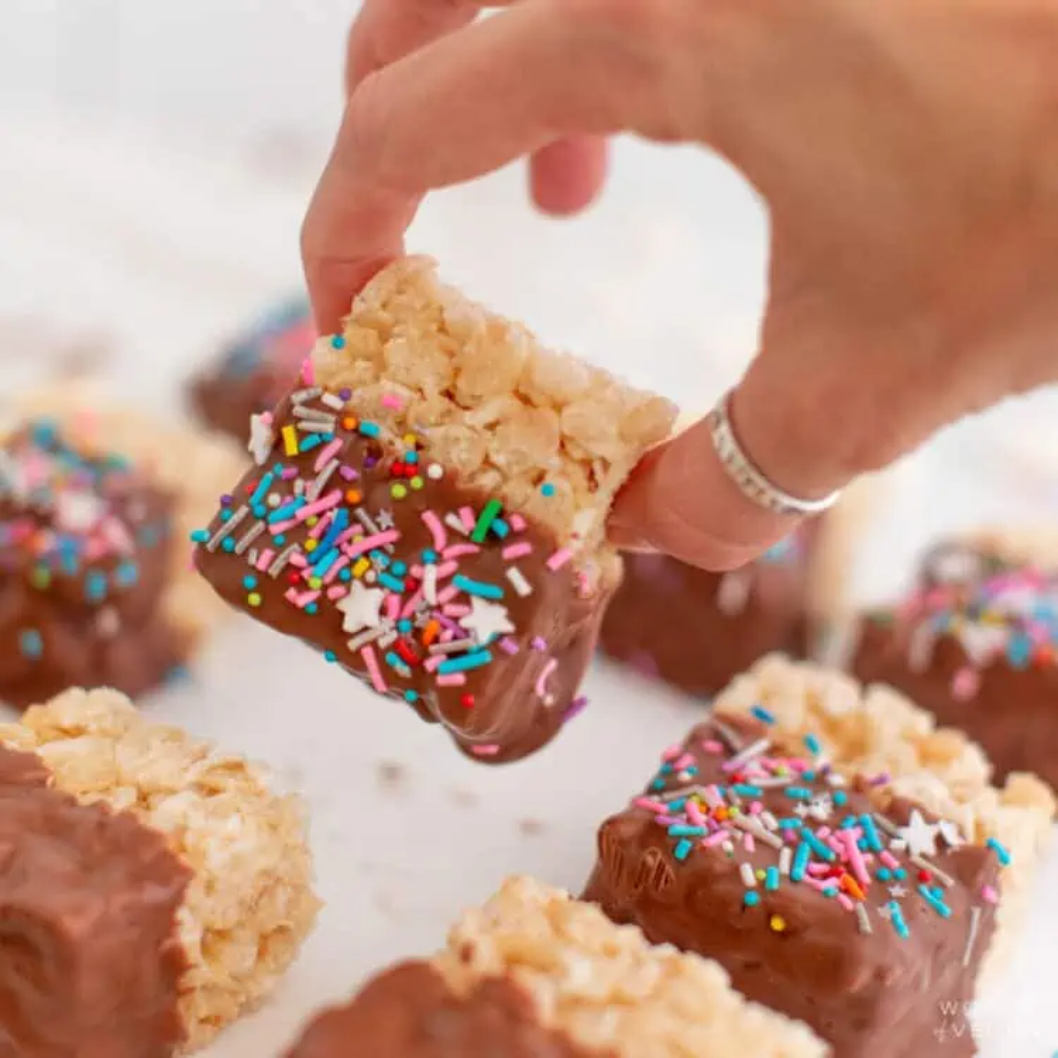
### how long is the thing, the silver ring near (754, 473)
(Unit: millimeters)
Approximately 19 mm.

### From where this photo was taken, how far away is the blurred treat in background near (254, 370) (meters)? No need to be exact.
Estimated at 0.49 m.

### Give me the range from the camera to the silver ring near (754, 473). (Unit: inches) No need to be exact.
12 in or so.

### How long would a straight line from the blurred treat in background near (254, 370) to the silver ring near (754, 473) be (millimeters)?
213 mm

